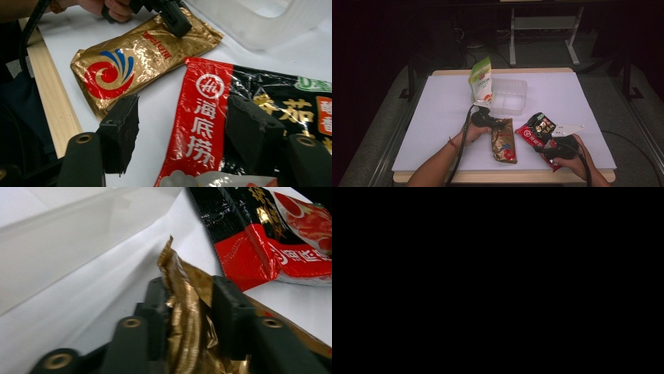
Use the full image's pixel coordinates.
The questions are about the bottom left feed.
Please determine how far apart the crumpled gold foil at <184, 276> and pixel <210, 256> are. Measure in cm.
about 8.0 cm
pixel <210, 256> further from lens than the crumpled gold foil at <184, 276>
yes
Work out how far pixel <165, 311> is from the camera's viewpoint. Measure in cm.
about 8.0 cm
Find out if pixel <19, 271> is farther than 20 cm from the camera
no
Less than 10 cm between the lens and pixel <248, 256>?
no
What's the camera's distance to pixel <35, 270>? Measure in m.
about 0.077 m
